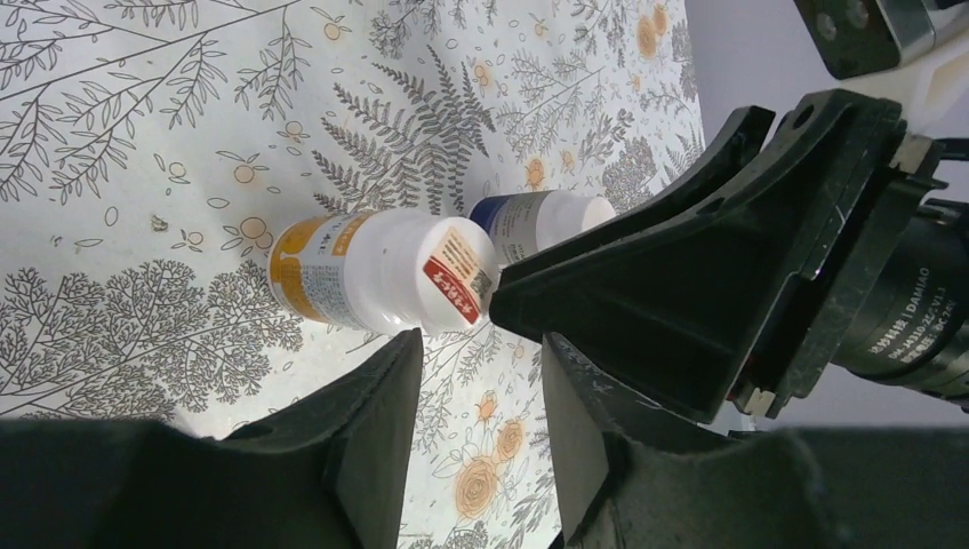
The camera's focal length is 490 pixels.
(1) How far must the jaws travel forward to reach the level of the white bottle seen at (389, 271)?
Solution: 2.4 cm ahead.
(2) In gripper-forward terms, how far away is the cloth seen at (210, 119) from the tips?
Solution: Still 10.5 cm.
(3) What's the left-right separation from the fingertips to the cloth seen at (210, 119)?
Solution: 11.6 cm left, roughly.
